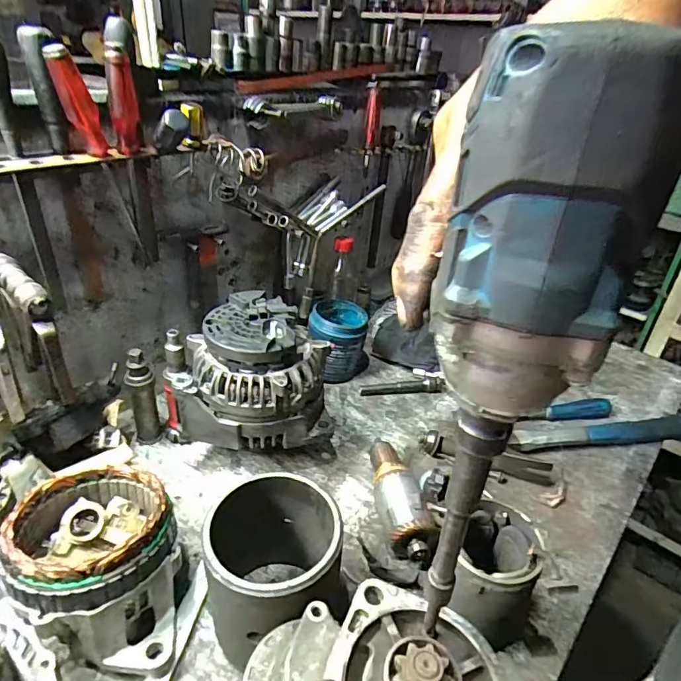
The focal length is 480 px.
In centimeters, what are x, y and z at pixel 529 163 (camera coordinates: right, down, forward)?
(5.0, -4.7, 12.7)

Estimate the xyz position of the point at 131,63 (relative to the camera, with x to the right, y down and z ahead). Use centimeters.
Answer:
(-20.2, -26.8, 46.1)

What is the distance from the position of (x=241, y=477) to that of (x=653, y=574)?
1477mm

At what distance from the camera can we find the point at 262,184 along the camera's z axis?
0.693m

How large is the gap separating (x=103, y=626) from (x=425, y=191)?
0.406 m

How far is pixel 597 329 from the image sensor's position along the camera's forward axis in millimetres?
146

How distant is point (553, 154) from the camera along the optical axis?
0.123 m

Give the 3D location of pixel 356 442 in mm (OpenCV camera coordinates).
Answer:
(21, 139, 646)

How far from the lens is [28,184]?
1.490 feet

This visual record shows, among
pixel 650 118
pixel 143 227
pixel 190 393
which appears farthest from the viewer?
pixel 143 227

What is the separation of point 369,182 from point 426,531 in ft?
1.940

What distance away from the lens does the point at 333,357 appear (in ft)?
2.384

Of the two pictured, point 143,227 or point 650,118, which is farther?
point 143,227

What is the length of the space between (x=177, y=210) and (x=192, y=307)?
136mm

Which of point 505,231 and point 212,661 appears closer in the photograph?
point 505,231

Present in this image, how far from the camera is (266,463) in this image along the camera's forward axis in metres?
0.604

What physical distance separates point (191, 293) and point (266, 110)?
0.852 ft

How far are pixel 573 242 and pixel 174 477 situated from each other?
555 millimetres

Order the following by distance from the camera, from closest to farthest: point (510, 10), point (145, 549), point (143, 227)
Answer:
point (145, 549)
point (143, 227)
point (510, 10)

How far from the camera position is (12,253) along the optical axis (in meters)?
0.478

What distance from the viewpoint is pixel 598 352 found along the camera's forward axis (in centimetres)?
15.1

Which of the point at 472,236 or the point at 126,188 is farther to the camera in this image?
the point at 126,188

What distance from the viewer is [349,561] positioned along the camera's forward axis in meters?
0.498
